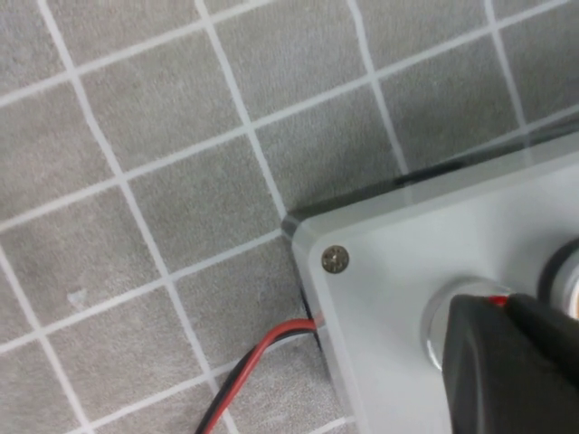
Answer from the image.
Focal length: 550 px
Operator: the spot at pixel (574,382) further from lens than the spot at pixel (474,16)
Robot: no
Operator: what's the real distance the spot at pixel (166,386) to the spot at pixel (561,298)
Give it in mm. Leave out the unit.
Robot: 136
Operator: What is the distance between the camera and the spot at pixel (561,298) (mm)? Leave out the unit.
Robot: 135
Operator: What's the depth to the spot at pixel (98,221) (mm)? Leave out the unit.
Robot: 192
Operator: Depth reading at the spot at pixel (141,379) (mm)? Leave out the unit.
Robot: 201
